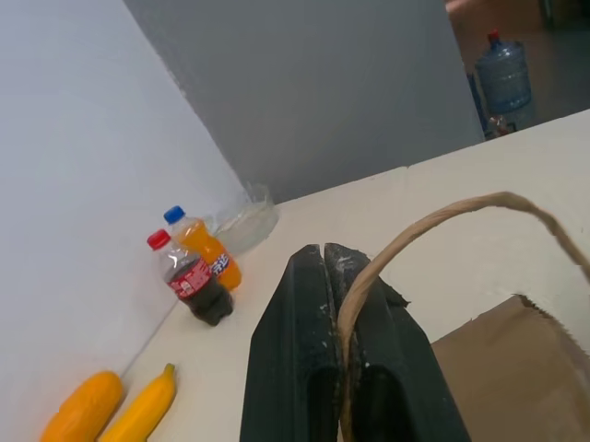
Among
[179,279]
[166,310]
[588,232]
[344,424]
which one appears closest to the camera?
[344,424]

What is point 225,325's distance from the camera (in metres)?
0.51

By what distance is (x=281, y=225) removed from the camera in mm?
694

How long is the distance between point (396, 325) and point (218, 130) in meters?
0.80

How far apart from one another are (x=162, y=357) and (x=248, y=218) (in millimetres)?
269

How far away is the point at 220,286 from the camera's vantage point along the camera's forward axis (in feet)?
1.72

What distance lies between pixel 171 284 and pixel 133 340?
15.3 cm

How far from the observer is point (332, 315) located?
0.06 metres

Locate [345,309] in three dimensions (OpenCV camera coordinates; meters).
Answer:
(0.009, 0.015, 0.064)

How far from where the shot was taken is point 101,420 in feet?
1.48

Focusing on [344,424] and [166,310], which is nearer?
[344,424]

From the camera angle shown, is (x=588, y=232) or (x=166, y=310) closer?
(x=588, y=232)

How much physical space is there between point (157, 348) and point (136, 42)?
1.883ft

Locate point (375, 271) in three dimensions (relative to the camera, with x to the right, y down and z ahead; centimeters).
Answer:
(1.6, 0.9, 7.1)

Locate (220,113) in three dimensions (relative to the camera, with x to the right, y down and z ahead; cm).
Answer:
(-16.0, -24.1, 79.0)

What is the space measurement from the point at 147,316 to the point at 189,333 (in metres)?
0.10

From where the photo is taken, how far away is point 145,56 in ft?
2.34

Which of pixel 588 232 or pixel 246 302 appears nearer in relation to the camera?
pixel 588 232

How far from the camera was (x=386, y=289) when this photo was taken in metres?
0.07

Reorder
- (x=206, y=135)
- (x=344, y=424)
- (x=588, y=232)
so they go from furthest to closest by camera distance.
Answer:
(x=206, y=135), (x=588, y=232), (x=344, y=424)

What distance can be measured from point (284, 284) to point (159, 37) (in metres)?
0.81

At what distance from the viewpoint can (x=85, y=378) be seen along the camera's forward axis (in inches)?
19.55

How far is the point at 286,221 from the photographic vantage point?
700mm
